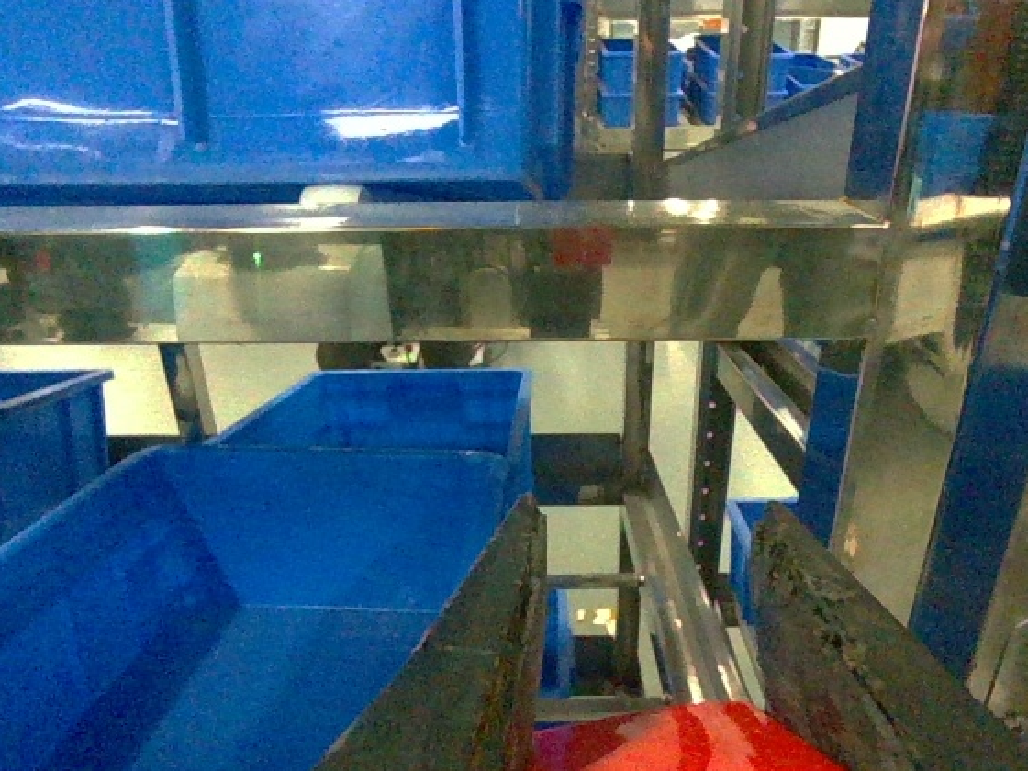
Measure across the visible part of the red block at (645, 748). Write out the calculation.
Real span ≈ 2.9 cm
Edge pixels: (533, 748), (815, 748)
Span in pixels = 815 − 533 = 282 px
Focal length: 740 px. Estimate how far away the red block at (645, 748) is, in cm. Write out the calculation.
Distance = focal length × real span / span in pixels = 740 × 2.9 / 282 = 7.6 cm
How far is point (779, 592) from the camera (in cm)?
8.6
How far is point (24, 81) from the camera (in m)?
0.270
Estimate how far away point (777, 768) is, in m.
0.070
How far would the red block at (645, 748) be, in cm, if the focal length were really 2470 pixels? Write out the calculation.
Distance = focal length × real span / span in pixels = 2470 × 2.9 / 282 = 25.4 cm
